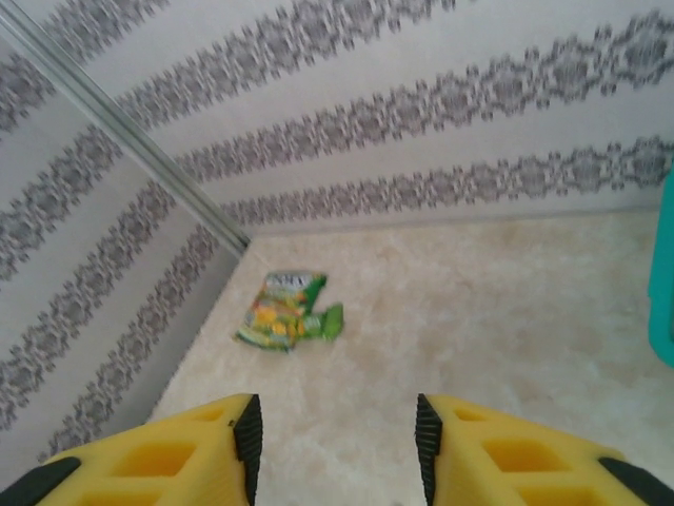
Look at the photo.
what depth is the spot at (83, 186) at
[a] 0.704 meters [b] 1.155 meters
[a]
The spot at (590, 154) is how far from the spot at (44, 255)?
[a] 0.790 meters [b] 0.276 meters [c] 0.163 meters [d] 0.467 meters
[a]
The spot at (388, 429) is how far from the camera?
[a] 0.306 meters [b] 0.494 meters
[b]
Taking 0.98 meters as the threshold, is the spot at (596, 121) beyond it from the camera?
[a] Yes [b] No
[b]
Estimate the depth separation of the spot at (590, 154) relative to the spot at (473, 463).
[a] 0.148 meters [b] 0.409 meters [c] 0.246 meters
[b]
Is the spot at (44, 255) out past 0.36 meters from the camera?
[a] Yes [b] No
[a]
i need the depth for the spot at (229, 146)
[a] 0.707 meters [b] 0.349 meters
[a]
